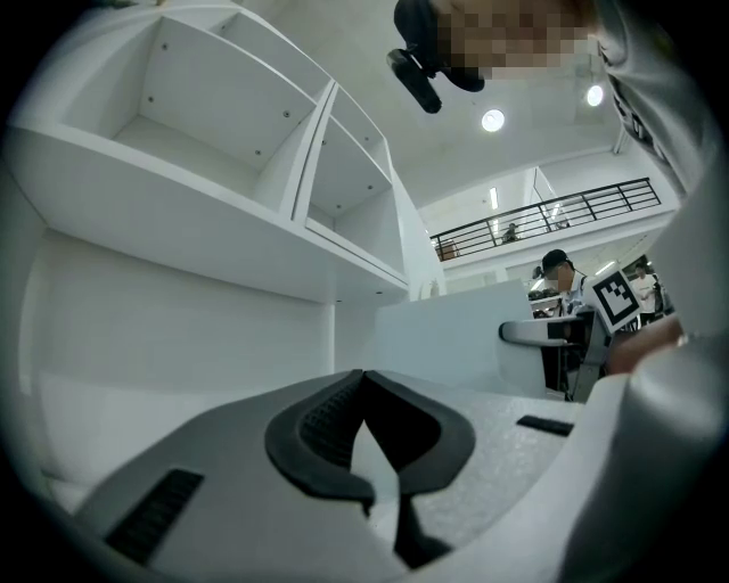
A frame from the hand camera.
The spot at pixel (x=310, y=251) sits 0.20 m from the camera.
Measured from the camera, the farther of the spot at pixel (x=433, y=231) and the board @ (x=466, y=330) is the spot at pixel (x=433, y=231).
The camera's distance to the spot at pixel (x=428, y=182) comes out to 3.24 m.
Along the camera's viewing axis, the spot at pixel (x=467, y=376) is 0.20 m out.
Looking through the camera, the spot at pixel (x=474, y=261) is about 3.15 m away.
